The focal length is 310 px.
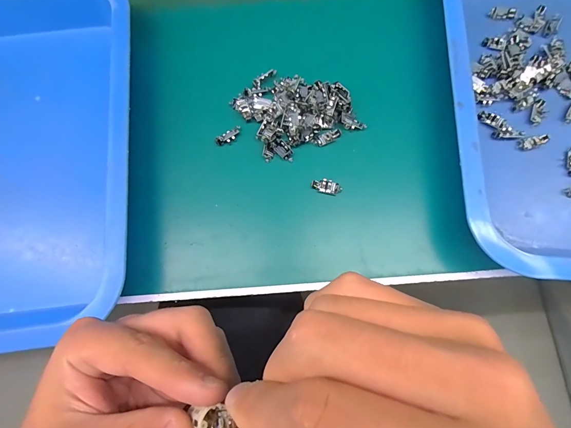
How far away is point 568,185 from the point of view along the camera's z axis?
10.58 inches

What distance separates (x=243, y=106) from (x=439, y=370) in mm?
272

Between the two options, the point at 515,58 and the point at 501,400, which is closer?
the point at 501,400

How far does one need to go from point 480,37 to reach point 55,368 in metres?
0.431

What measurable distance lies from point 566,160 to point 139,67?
39.5 centimetres

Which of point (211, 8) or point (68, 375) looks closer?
point (68, 375)

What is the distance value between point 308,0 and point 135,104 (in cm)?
22.7

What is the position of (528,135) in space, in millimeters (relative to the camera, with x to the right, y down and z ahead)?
(219, -71, 278)

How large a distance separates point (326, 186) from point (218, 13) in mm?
227

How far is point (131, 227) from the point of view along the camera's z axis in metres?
0.262

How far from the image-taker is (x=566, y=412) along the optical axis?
2.851ft

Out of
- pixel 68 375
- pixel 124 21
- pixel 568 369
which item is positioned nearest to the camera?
pixel 68 375

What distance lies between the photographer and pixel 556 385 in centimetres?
88.7

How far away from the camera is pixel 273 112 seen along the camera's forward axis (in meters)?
0.295

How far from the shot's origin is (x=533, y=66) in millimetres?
293

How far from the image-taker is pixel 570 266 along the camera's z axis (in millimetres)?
220

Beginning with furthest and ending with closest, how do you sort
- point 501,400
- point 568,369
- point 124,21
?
point 568,369 > point 124,21 > point 501,400

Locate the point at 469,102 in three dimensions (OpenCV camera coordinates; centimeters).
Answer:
(15.4, -9.3, 25.8)

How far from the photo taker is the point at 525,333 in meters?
0.938

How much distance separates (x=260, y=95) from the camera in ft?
1.003

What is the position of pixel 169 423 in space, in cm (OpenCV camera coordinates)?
(-4.7, 8.4, 12.2)

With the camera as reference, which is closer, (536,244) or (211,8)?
(536,244)

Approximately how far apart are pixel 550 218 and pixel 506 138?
0.080m
